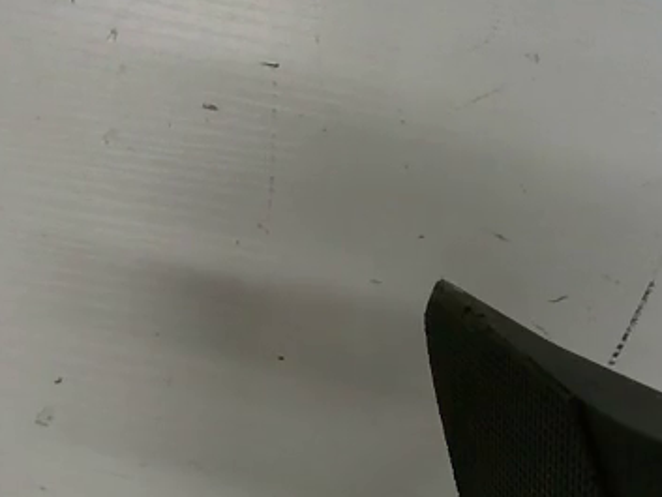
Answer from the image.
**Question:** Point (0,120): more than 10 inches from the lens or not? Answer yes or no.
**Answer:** no

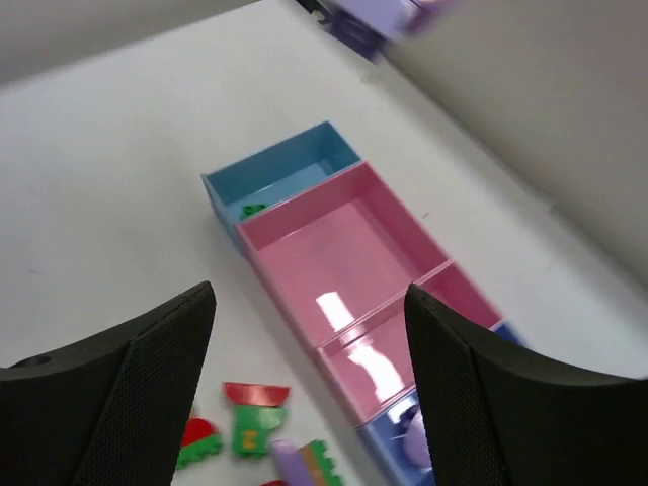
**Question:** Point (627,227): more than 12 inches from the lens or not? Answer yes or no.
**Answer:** yes

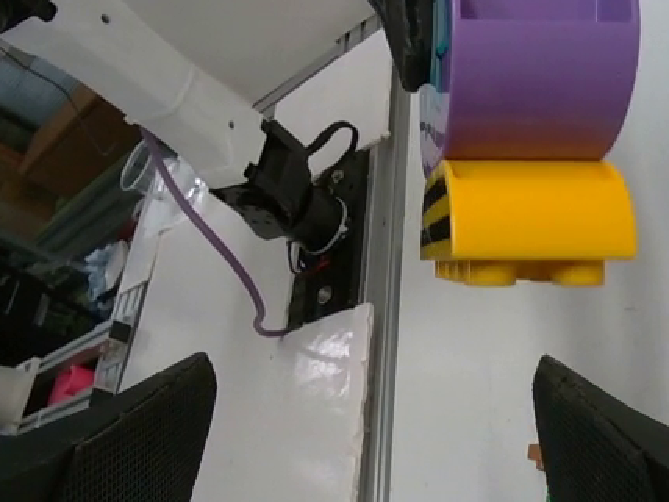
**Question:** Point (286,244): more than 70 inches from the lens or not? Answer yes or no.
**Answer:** no

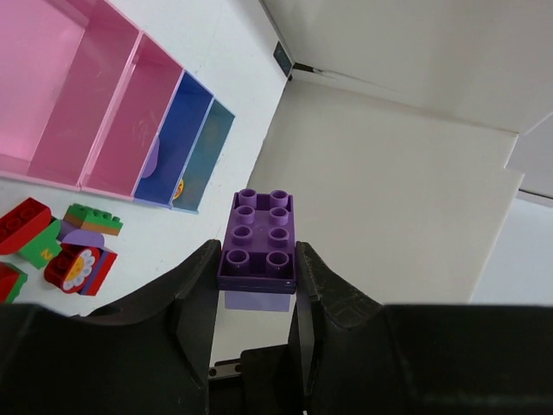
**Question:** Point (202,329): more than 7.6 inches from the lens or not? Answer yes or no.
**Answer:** no

